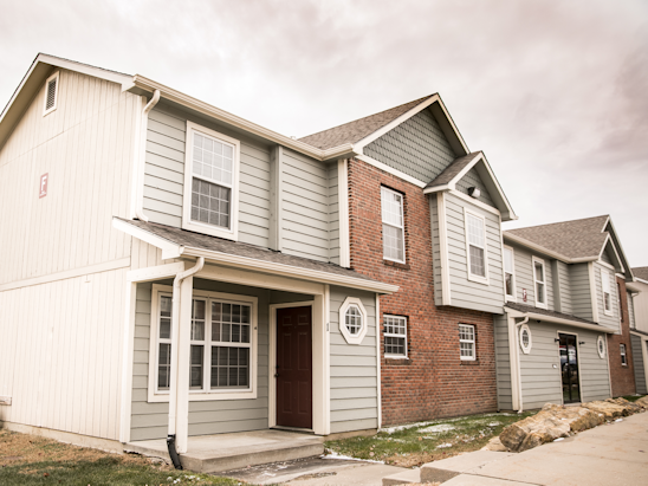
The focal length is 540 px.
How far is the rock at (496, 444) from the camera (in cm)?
692.6
